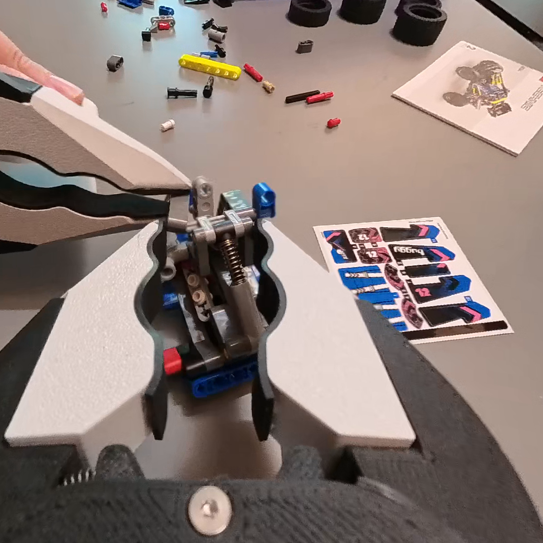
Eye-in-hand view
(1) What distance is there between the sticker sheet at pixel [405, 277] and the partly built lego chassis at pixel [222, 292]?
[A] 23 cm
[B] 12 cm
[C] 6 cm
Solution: [B] 12 cm
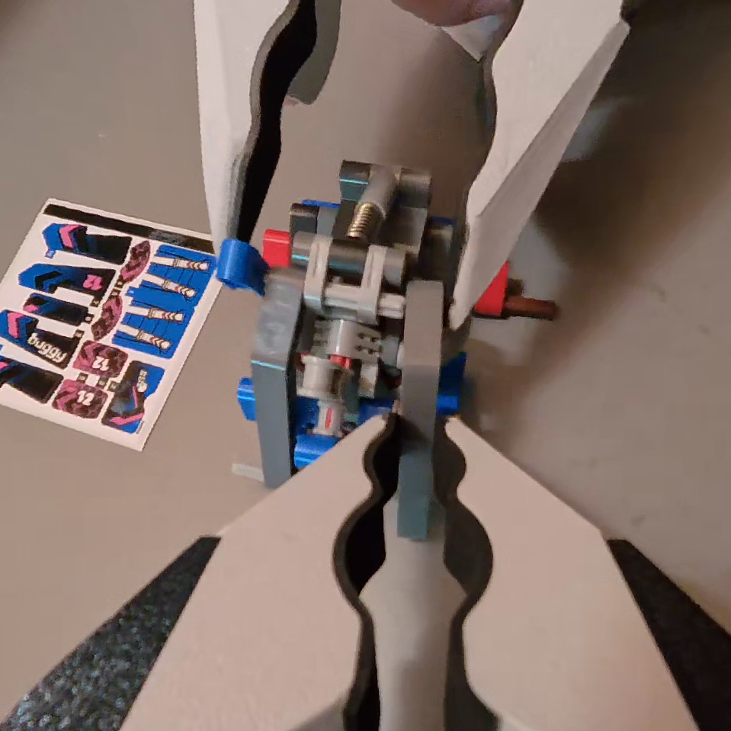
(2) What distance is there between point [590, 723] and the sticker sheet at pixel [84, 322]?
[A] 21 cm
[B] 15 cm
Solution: [A] 21 cm
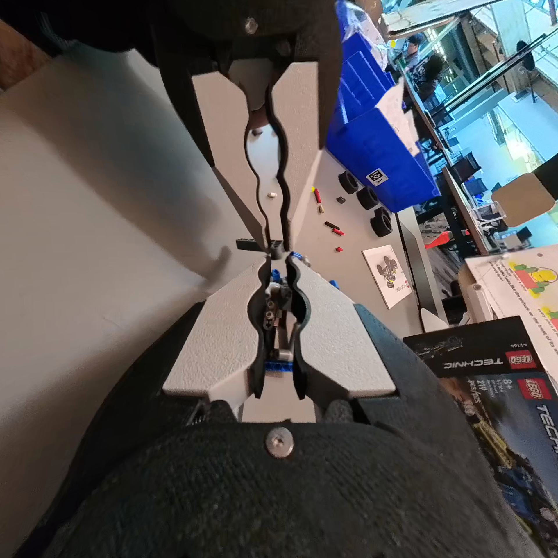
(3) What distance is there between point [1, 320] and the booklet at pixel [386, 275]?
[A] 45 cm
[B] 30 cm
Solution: [A] 45 cm
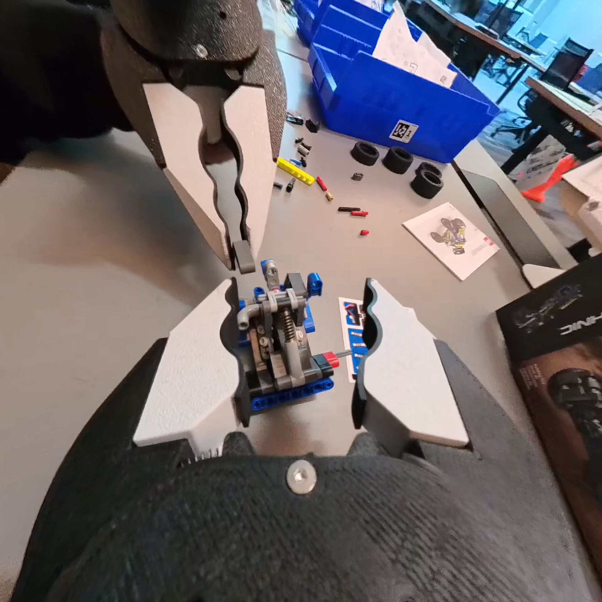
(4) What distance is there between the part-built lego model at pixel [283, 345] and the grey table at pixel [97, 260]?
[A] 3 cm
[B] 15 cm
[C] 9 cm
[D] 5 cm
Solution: [B] 15 cm
